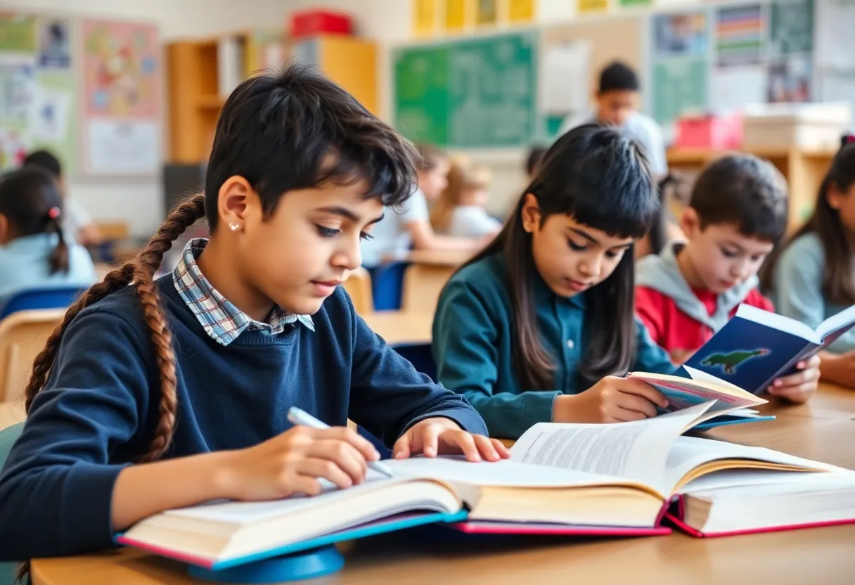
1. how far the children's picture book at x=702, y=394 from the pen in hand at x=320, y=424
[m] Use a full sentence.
The 3D distance between the children's picture book at x=702, y=394 and the pen in hand at x=320, y=424 comes to 0.48 m.
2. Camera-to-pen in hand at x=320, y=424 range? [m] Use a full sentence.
The pen in hand at x=320, y=424 lies at roughly 1.42 m from the camera.
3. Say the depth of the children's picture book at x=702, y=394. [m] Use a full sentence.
Measured from the camera, the children's picture book at x=702, y=394 is 1.70 m away.
